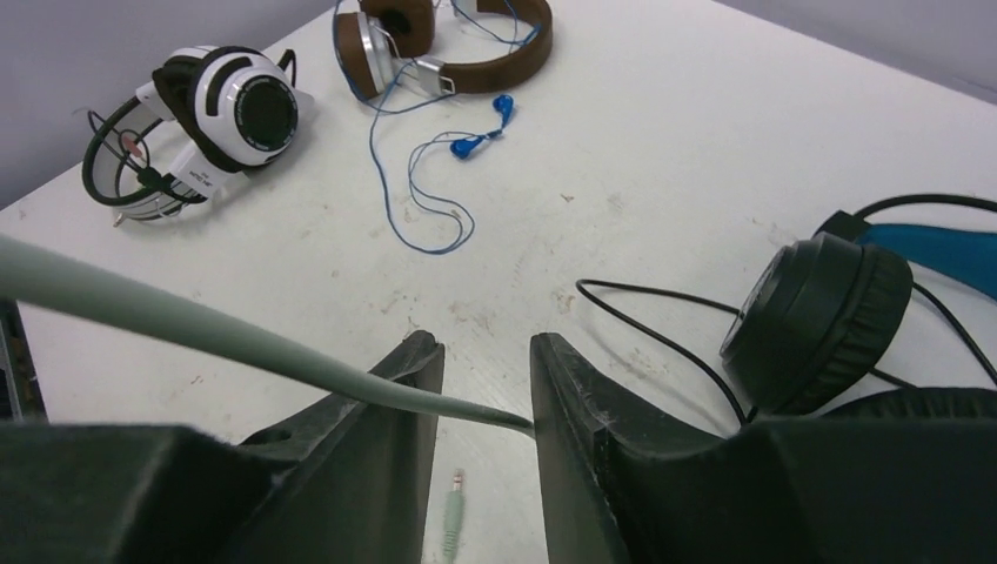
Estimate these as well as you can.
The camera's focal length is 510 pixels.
Measure the gap from the fingertips to the green plug located at column 455, row 514. Answer in centimeters. Answer in a sentence. Answer: Measured at the fingertips, my distance to the green plug located at column 455, row 514 is 19.9 centimeters.
is the gripper right of the blue headband located at column 942, row 252 Answer: no
Tool tip moves 7 centimeters along its heading. Still short of the blue headband located at column 942, row 252 afterwards? Answer: yes
